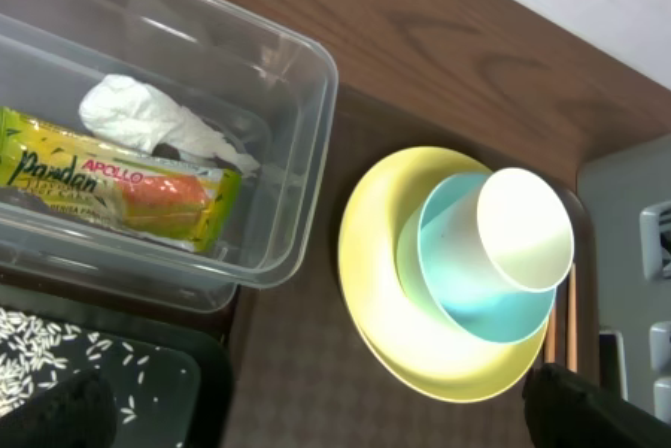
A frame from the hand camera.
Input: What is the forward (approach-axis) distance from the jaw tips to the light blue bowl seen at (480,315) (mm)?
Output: about 200 mm
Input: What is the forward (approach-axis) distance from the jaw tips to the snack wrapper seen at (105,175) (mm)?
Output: about 181 mm
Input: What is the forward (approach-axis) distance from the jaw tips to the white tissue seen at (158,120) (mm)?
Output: about 208 mm
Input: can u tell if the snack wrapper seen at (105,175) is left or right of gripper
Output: left
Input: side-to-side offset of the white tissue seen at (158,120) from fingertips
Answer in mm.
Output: left by 92 mm
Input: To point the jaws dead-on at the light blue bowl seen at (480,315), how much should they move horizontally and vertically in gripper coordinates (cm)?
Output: right by 11.3 cm / down by 13.3 cm
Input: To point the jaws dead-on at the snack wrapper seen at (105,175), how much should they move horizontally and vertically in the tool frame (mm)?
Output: left by 118 mm / down by 24 mm
